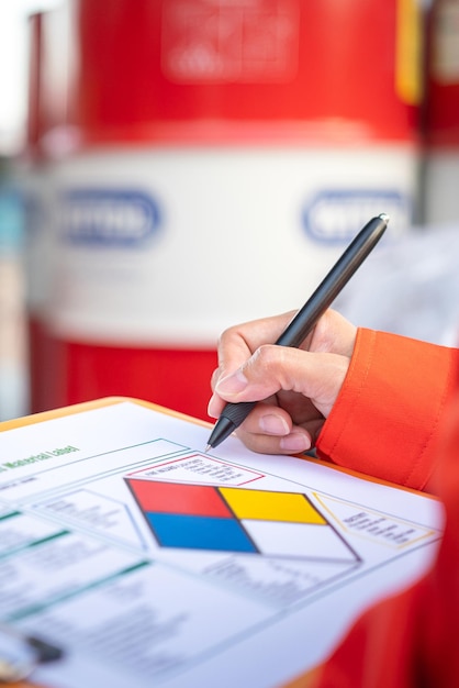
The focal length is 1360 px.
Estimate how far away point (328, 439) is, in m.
0.577
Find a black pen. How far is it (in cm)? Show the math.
Pixel: (309, 314)
Edges: (205, 451), (385, 215)
Size in pixels = √((385 - 205)² + (451 - 215)²) = 297 px
Actual size ≈ 13.3 cm
Depth = focal length × actual size / size in pixels = 1360 × 13.3 / 297 = 60.9 cm
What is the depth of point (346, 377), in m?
0.578
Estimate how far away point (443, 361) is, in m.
0.597
